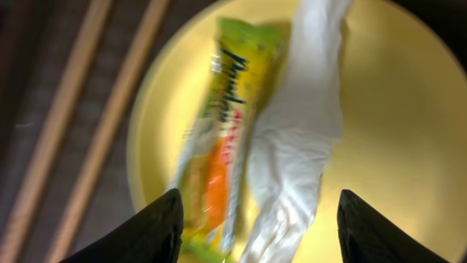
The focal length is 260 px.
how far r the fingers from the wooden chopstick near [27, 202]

About 17.1 centimetres

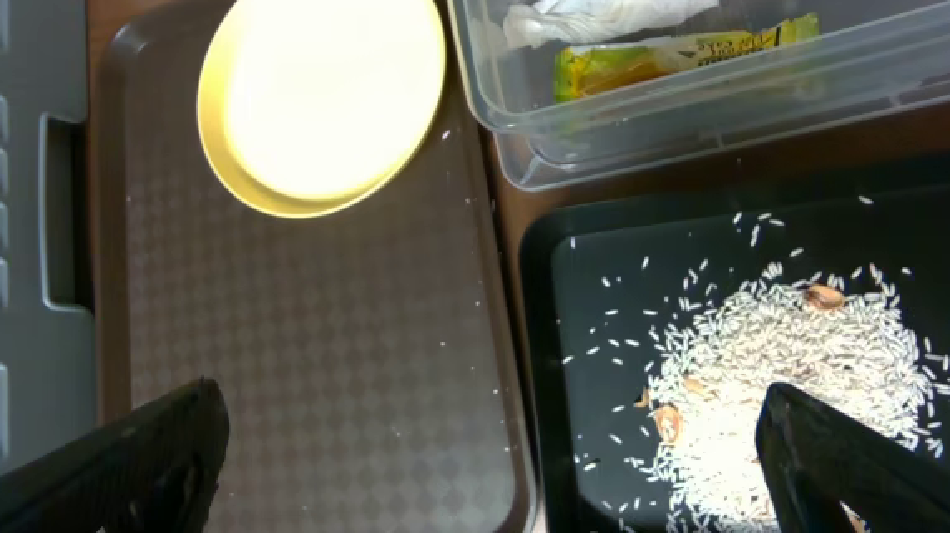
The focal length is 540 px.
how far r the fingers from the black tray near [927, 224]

About 26.7 centimetres

